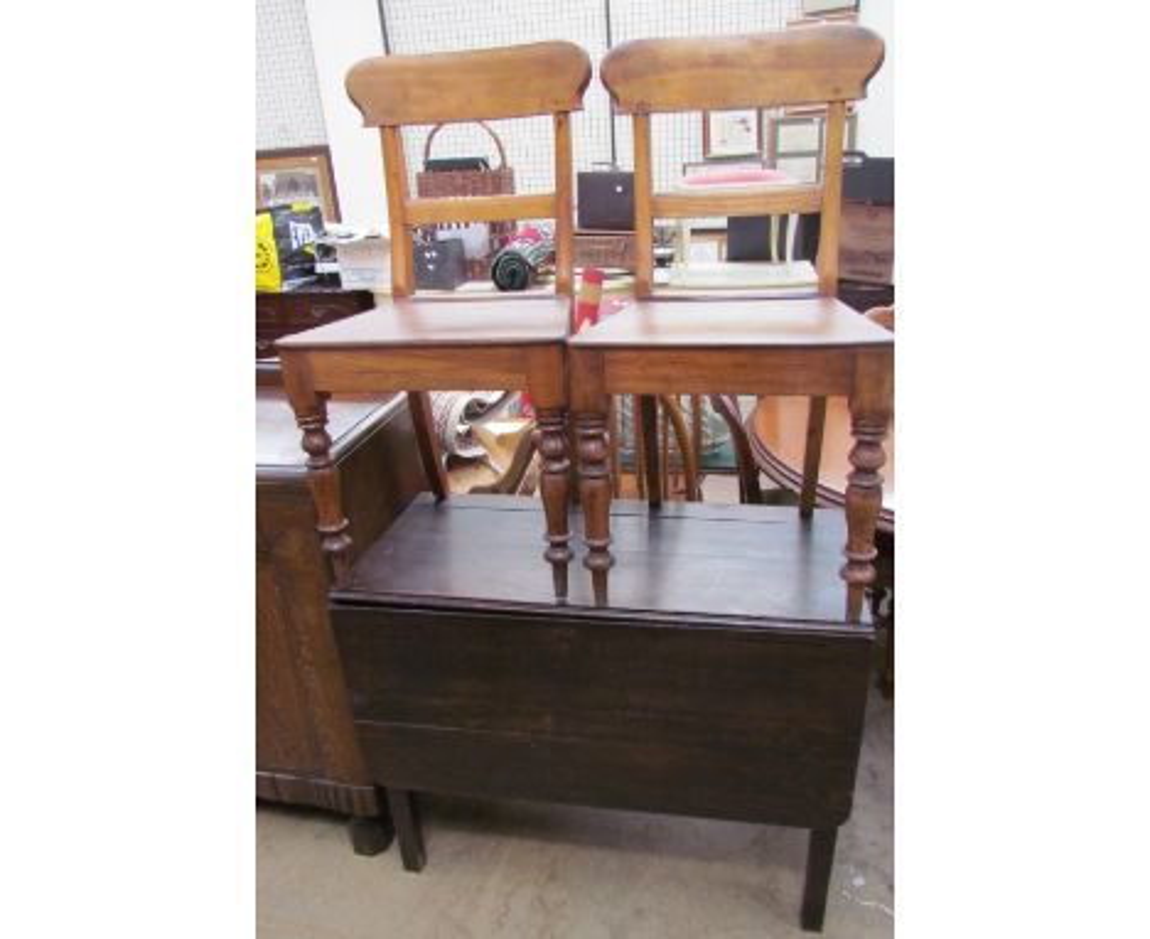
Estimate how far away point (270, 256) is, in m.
3.184
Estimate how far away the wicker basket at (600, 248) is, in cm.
266.6
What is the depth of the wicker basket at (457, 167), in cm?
273.6
